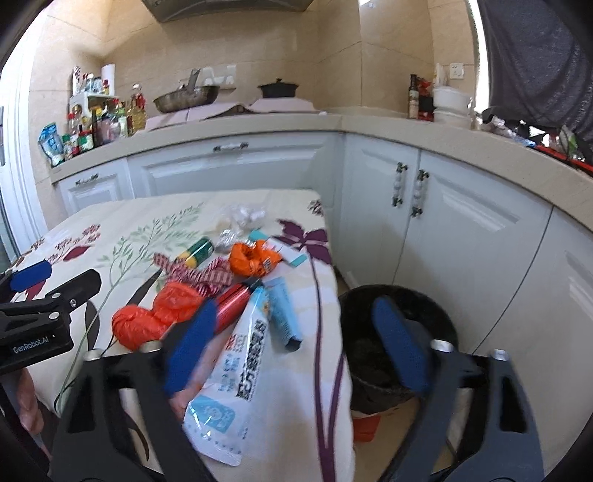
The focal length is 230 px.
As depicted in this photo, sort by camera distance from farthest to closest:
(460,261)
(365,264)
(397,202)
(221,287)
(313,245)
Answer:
(365,264) → (397,202) → (460,261) → (313,245) → (221,287)

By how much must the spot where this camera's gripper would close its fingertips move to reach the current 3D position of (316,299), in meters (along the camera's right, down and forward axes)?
(0.017, 0.021, 0.085)

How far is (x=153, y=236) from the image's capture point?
328mm

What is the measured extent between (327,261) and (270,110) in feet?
2.225

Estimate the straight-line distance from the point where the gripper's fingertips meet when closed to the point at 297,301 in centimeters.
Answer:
8.4

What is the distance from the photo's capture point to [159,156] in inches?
25.38

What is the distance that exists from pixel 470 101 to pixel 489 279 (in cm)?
77.5

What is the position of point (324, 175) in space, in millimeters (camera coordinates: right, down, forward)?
(103, -244, 860)

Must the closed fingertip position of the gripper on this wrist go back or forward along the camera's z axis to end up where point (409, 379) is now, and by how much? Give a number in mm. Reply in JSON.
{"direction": "back", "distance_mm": 62}

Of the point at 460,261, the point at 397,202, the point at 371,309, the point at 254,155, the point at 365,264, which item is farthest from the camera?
the point at 365,264

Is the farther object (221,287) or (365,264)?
(365,264)

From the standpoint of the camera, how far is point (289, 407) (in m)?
0.122

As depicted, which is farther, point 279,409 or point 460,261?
point 460,261

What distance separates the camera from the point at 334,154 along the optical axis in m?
0.824

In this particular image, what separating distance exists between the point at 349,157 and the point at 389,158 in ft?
0.787

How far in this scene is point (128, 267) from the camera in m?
0.252

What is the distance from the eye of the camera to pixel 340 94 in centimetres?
94.8

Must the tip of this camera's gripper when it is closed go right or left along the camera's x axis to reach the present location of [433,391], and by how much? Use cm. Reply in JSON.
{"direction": "right", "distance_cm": 3.9}

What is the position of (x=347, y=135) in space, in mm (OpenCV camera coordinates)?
(186, -381, 770)

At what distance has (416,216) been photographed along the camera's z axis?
51.8 cm

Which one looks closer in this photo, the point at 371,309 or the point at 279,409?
the point at 279,409

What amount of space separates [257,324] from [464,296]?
1.492 feet

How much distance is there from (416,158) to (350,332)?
432 mm

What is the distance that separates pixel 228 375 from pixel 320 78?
4.732 ft

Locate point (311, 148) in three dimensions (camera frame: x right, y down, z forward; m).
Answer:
(0.053, -0.332, 0.790)

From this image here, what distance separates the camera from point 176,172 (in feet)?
2.278

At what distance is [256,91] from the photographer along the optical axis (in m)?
1.079
